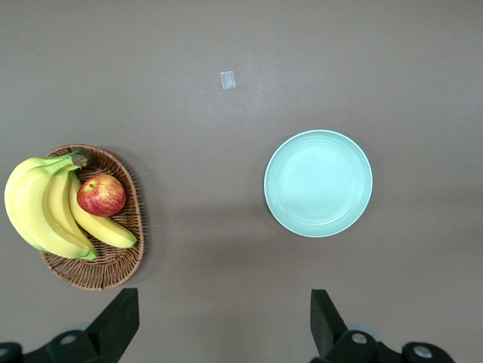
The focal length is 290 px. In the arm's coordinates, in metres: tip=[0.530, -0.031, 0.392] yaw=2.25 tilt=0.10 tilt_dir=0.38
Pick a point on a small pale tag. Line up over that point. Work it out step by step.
Small pale tag: at (228, 79)
Going straight down, the gripper lands at: (244, 180)
Error right in the picture ~ -0.026 m
Error up in the picture ~ 0.184 m
Picture right, in the arm's axes = (cos(yaw), sin(yaw)) = (cos(2.25), sin(2.25)) = (-0.628, 0.778)
Picture up, in the arm's axes = (-sin(yaw), cos(yaw)) = (-0.778, -0.628)
Move = error right * picture right + error up * picture up = -0.026 * (-0.628, 0.778) + 0.184 * (-0.778, -0.628) = (-0.127, -0.136) m
Goal = tip + move = (0.530, -0.031) + (-0.127, -0.136) = (0.403, -0.167) m
Length of the move = sqrt((-0.127)**2 + (-0.136)**2) = 0.186 m
Lined up before the move (within 0.02 m)? 0.186 >= 0.02, so no
